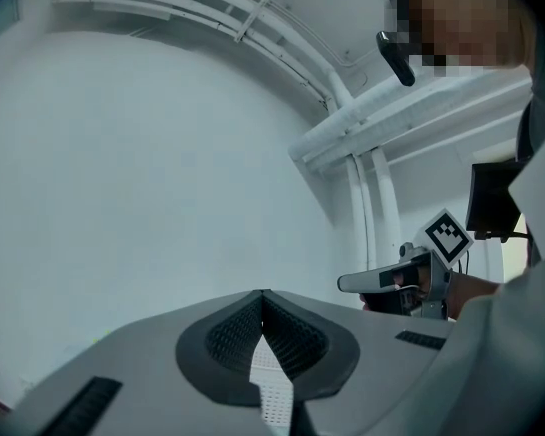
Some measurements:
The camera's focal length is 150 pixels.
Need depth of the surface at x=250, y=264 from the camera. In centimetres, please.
Around 65.2 cm
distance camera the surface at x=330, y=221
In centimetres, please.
Around 116.8 cm
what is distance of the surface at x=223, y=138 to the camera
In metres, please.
Around 0.710 m
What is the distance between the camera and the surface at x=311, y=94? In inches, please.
Around 44.7 in
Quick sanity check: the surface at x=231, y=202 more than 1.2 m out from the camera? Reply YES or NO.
NO
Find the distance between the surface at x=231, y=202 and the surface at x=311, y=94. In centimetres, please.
Around 128.1 cm
